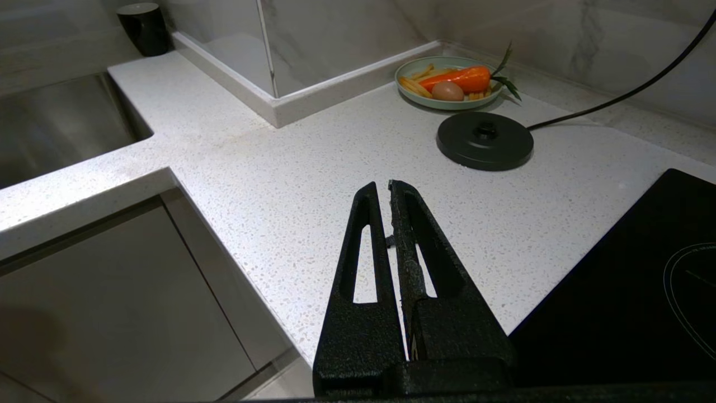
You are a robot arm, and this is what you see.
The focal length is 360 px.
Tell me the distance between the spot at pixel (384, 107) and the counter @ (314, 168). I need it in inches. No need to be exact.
8

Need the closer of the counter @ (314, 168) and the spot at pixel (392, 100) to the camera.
counter @ (314, 168)

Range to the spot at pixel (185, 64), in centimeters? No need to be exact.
82

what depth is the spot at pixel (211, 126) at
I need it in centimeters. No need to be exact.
62

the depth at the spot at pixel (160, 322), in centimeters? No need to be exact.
71

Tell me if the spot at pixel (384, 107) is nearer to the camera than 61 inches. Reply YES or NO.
YES

